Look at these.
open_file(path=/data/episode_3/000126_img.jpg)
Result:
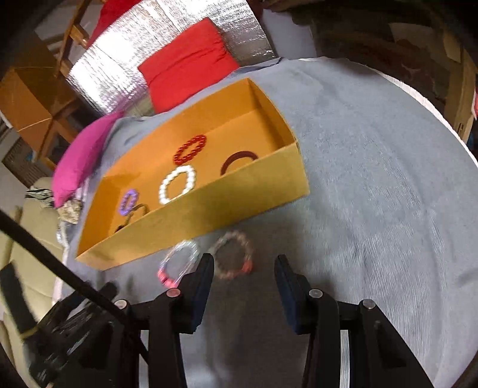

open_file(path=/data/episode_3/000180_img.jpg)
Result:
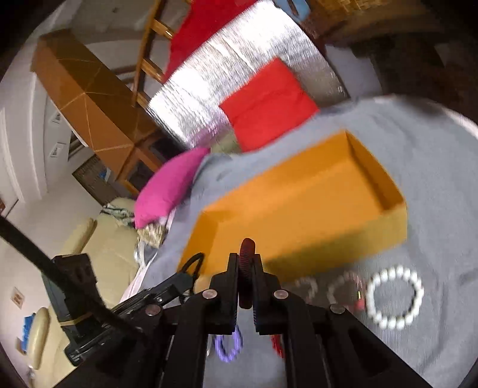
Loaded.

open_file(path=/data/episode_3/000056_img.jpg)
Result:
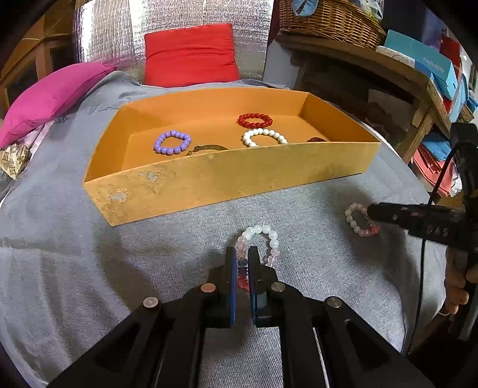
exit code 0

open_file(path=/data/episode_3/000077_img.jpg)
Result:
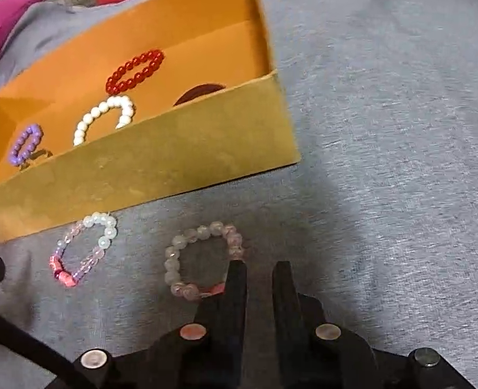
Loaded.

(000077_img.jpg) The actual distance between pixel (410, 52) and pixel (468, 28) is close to 8.1 centimeters.
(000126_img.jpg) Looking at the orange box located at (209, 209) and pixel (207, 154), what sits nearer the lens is the orange box located at (209, 209).
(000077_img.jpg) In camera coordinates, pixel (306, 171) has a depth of 17.6 centimeters.
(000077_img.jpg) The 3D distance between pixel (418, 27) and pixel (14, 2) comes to 81.4 centimeters.
